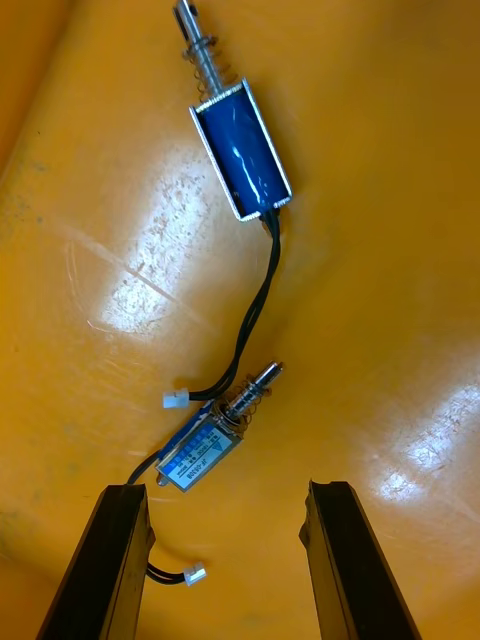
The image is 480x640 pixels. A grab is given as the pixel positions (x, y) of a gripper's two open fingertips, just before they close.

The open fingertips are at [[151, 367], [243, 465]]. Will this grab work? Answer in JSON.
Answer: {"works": true}

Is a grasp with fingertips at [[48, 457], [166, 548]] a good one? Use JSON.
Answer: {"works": false, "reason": "misses"}

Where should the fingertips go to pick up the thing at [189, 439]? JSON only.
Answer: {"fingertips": [[141, 369], [245, 465]]}

